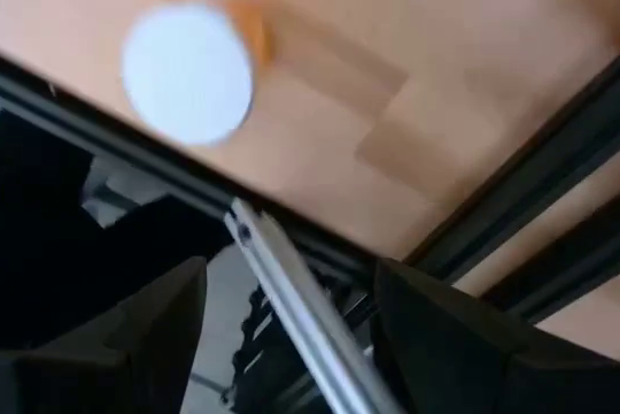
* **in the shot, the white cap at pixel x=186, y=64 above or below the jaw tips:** above
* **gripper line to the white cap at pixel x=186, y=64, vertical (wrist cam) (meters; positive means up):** 0.057
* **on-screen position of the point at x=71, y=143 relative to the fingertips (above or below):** above
